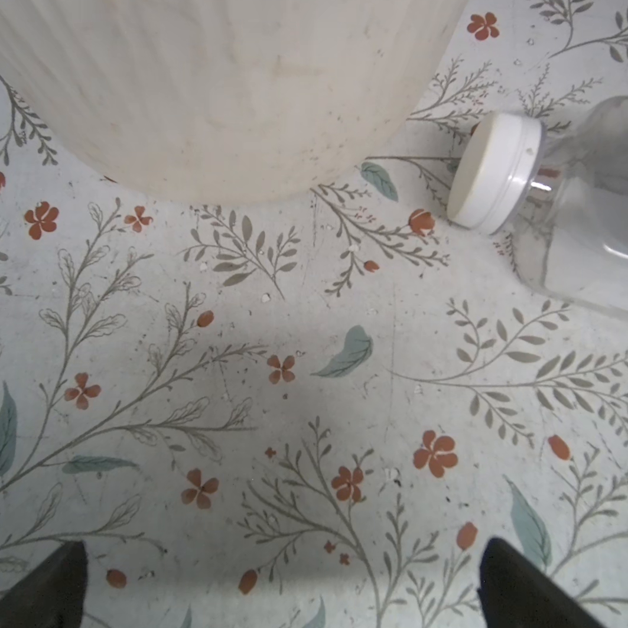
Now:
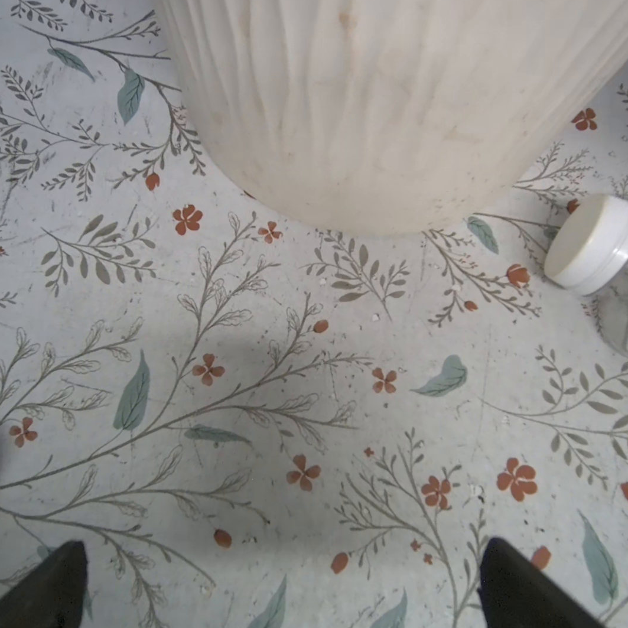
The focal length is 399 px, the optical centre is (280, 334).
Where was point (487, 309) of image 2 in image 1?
[389, 266]
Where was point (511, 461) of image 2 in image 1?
[428, 434]
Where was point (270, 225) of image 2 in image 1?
[138, 210]
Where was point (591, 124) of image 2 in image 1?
[492, 31]
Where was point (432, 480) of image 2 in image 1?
[342, 471]
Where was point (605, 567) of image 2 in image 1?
[536, 533]
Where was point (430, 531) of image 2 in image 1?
[344, 529]
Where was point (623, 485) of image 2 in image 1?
[551, 439]
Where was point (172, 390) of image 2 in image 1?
[43, 422]
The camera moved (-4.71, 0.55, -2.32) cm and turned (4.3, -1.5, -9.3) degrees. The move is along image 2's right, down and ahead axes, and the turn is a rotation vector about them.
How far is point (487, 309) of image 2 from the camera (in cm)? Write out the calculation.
In image 1: (389, 266)
Lens distortion: small
Without the rotation = (389, 266) rotated by (-4.3, 1.5, 9.3) degrees = (406, 315)
Shift in x = 406 - 487 = -81 px
Pixels from centre = 406 - 280 = 126 px
Depth = (focal length × move right - pixels from centre × move ahead) / shift = (399 × (-4.71) - 126 × (-2.32)) / (-81) = (-1879.29 - (-292.32)) / (-81) = -1586.97 / (-81) = 19.6 cm
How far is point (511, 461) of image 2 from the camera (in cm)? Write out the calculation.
In image 1: (428, 434)
Lens distortion: small, but non-square pixels can throw off triangulation
Depth by eye ≈ 17.6 cm
